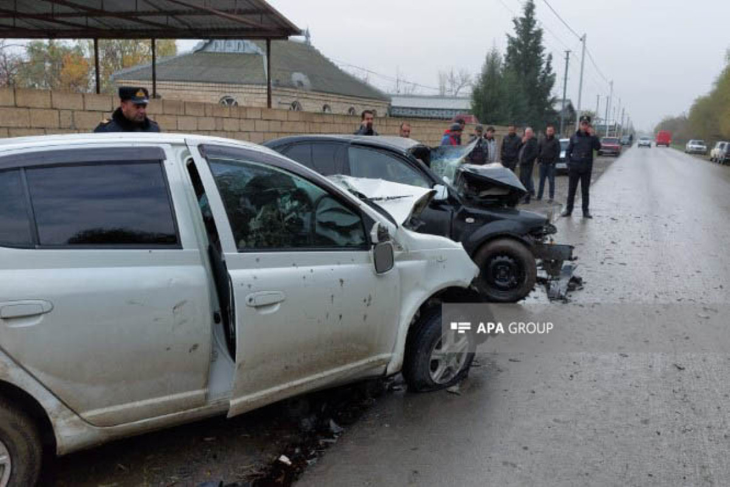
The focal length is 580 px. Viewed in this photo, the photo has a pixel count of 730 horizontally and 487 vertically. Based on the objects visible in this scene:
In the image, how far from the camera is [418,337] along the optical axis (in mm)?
3979

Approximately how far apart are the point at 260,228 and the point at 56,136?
1094 millimetres

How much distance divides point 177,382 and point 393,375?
1622 mm

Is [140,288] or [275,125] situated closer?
[140,288]

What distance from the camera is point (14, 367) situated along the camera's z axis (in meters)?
2.36

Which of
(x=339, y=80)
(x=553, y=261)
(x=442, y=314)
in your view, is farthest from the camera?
(x=339, y=80)

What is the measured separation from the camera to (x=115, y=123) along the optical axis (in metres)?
5.18

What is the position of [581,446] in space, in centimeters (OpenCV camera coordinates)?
(129, 121, 345)

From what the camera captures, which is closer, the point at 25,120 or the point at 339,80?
the point at 25,120

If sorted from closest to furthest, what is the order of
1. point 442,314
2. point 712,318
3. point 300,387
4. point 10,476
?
1. point 10,476
2. point 300,387
3. point 442,314
4. point 712,318

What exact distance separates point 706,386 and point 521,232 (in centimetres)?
243

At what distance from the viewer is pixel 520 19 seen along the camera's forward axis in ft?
178

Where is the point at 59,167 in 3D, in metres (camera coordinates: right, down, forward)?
(-1.40, -0.35, 2.64)

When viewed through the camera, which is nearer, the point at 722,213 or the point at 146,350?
the point at 146,350

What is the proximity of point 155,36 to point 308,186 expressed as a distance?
9.77 meters

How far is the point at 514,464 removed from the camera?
3.26 meters

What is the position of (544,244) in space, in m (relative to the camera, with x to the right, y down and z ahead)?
(2.09, 0.01, 6.71)

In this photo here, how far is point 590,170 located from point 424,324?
9553 millimetres

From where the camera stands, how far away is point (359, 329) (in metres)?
3.44

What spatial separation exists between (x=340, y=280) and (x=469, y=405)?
1.45 meters

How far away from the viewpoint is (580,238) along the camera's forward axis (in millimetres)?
9914

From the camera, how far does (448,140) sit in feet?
36.4

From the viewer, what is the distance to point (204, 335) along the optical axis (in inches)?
111
